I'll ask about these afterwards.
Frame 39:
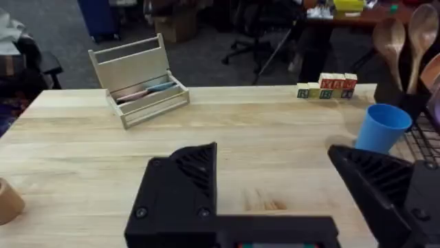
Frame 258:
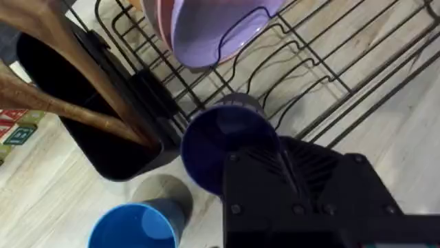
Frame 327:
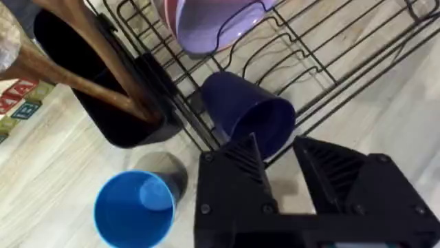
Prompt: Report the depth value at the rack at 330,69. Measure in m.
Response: about 0.353 m

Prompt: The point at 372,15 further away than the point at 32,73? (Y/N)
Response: Y

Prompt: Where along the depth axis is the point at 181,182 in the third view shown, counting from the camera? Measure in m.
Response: about 0.337 m

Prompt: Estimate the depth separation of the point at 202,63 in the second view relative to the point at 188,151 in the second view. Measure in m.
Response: about 0.097 m

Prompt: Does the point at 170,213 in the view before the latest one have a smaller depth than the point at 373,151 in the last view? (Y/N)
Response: Y

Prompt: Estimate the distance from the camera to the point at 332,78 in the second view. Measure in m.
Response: about 0.324 m

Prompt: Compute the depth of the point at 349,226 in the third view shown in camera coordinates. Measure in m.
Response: about 0.104 m

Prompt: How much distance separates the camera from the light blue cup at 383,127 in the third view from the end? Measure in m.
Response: about 0.463 m

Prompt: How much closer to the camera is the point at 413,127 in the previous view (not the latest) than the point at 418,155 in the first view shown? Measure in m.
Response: 0.197 m

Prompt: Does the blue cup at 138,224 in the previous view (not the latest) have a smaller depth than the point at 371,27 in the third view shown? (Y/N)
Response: Y

